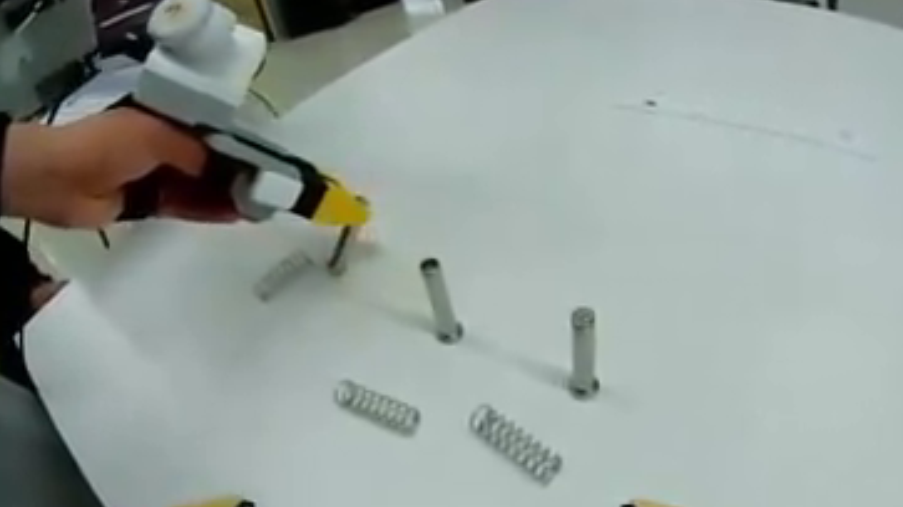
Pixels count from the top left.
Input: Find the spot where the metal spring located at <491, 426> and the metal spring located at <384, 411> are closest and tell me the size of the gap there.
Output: 3cm
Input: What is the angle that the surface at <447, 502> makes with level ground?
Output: 0 deg
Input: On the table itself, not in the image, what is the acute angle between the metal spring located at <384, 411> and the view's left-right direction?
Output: 31 deg
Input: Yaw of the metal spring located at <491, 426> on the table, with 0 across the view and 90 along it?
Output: 48 deg
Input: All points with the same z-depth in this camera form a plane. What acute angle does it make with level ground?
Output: 52 deg
